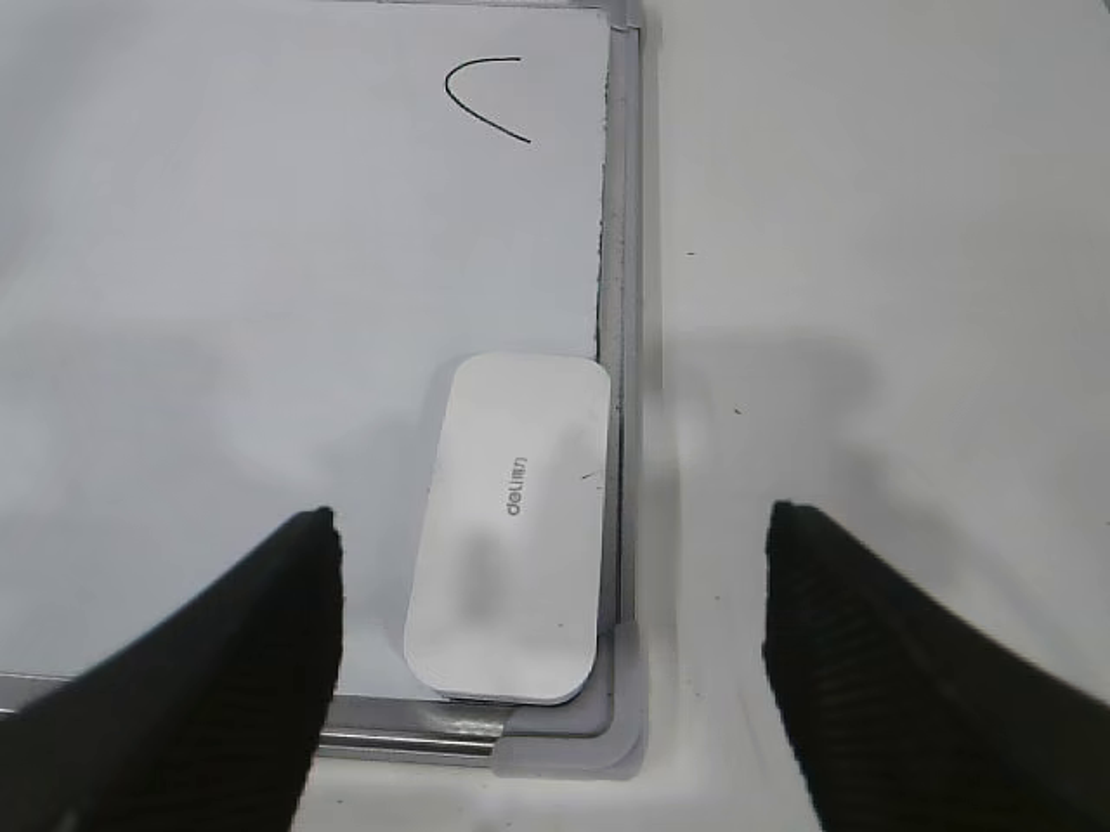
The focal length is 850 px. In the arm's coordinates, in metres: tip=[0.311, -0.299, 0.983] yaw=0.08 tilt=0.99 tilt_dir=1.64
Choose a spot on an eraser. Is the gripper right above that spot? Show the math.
Eraser: at (512, 526)
Going straight down, the gripper lands at: (533, 763)
Error right in the image ≈ -0.007 m
Error up in the image ≈ 0.072 m
Image right, in the arm's axes = (cos(yaw), sin(yaw)) = (cos(0.08), sin(0.08)) = (0.997, 0.080)
Image up, in the arm's axes = (-sin(yaw), cos(yaw)) = (-0.080, 0.997)
Move = error right · image right + error up · image up = -0.007 · (0.997, 0.080) + 0.072 · (-0.080, 0.997) = (-0.013, 0.071) m
Target = tip + move = (0.311, -0.299) + (-0.013, 0.071) = (0.298, -0.228) m
Distance to move = √((-0.013)² + 0.071²) = 0.072 m
Lined up (within 0.02 m)? 0.072 ≥ 0.02, so no
